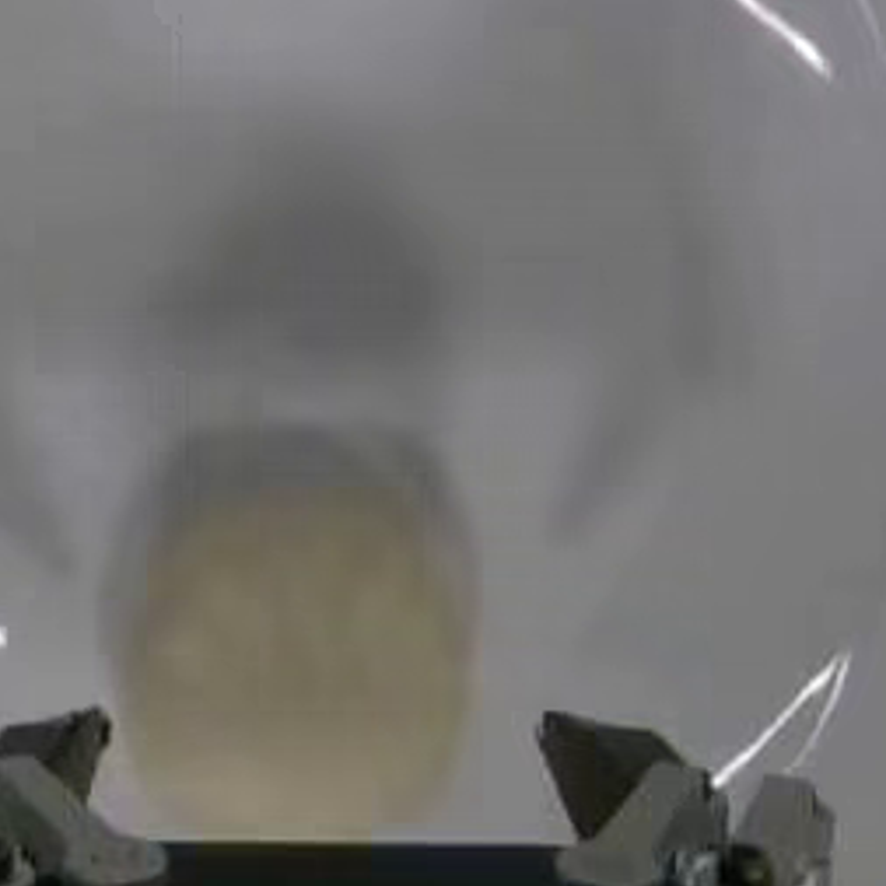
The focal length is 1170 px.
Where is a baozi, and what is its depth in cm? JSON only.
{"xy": [295, 632], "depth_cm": 26.9}
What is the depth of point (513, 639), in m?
0.28
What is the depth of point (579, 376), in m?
0.28
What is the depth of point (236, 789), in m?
0.27
